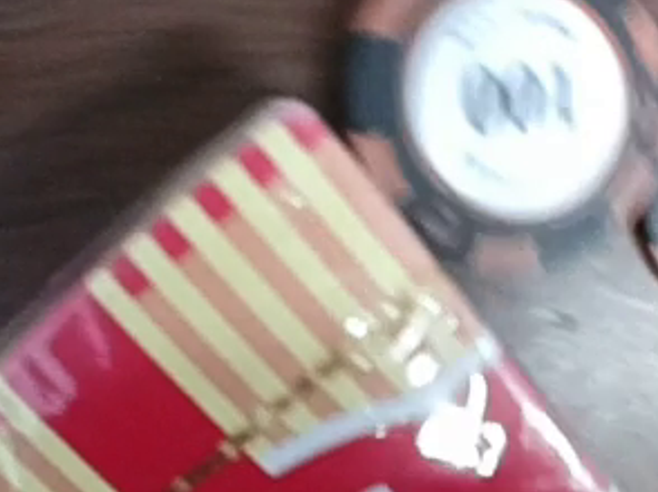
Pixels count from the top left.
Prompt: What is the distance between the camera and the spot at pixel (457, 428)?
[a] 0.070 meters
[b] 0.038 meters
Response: a

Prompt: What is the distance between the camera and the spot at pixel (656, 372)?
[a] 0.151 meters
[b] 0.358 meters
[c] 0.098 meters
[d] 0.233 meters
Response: c

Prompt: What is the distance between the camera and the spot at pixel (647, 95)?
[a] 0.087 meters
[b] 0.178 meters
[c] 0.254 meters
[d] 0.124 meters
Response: a

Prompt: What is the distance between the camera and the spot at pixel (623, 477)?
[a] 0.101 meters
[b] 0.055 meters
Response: a

